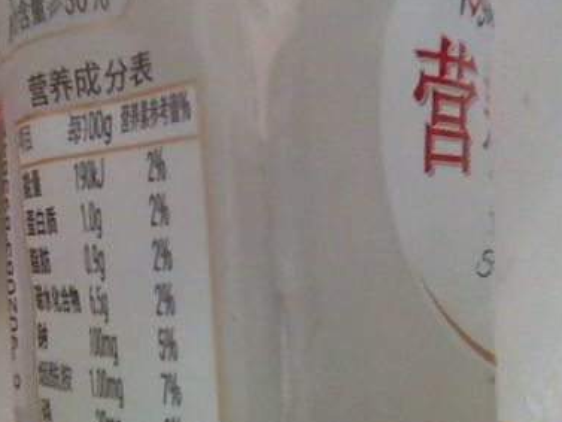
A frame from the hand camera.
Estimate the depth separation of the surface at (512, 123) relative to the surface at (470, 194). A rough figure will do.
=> 6 centimeters
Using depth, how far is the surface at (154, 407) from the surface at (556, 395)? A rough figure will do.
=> 10 centimeters
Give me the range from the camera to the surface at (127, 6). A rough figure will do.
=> 6 centimeters
